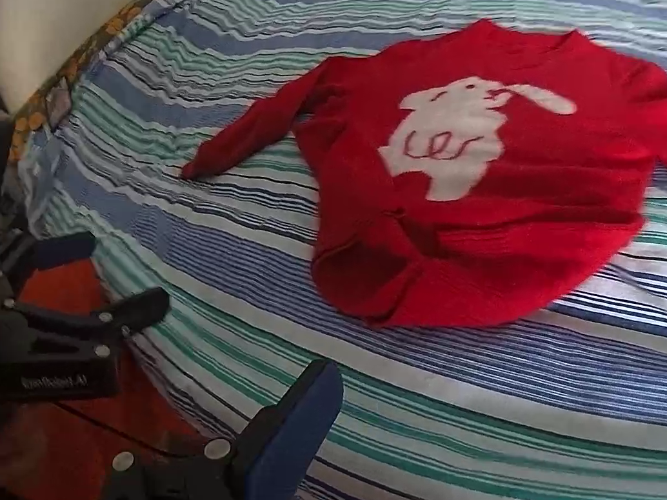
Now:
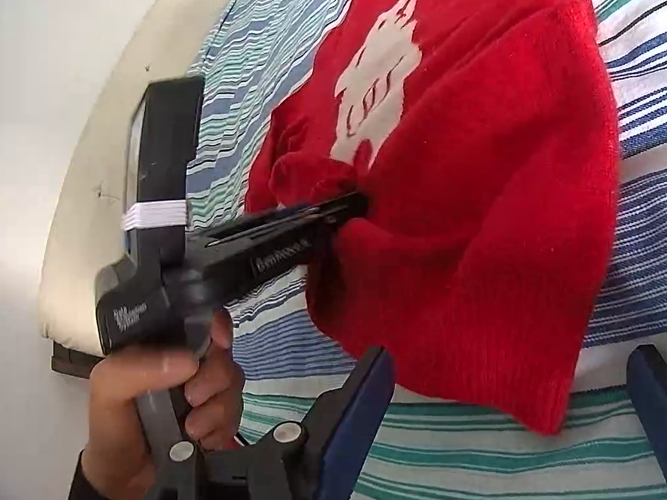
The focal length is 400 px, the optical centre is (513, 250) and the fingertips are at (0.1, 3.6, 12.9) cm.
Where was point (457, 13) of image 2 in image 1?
[542, 148]
